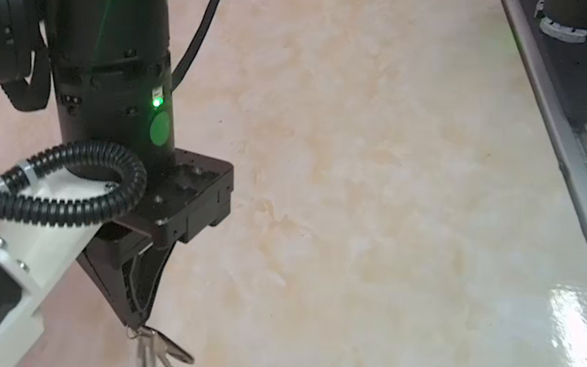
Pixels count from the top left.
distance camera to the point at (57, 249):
179 millimetres.
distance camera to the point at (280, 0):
598 millimetres.
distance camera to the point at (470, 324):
353 millimetres.
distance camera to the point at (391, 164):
434 millimetres.
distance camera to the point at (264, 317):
366 millimetres.
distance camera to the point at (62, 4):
173 millimetres.
